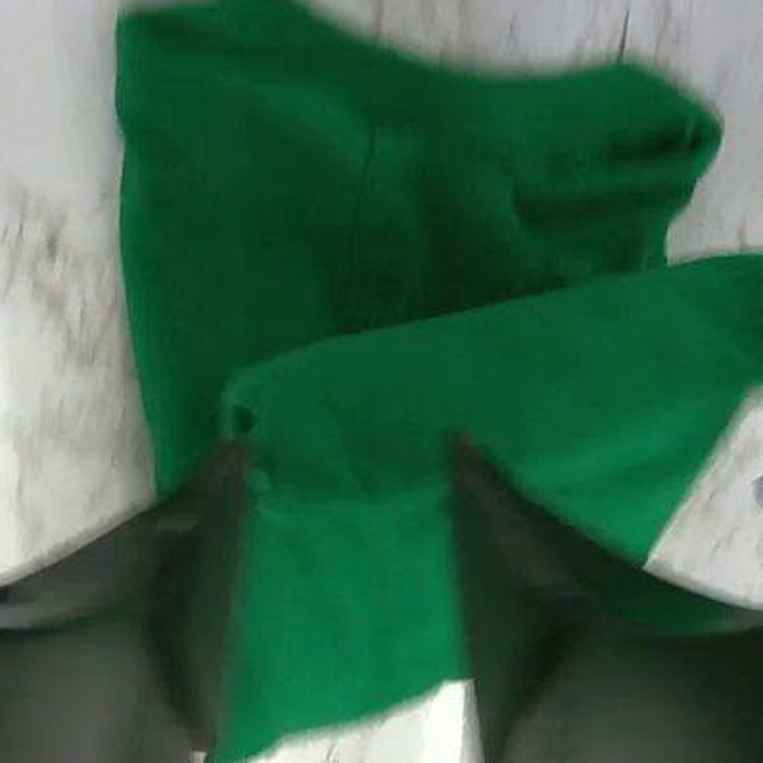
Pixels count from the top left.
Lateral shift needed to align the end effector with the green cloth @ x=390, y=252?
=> right 0.5 inches
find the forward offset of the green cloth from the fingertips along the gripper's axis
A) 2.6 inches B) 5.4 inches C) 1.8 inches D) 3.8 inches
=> D
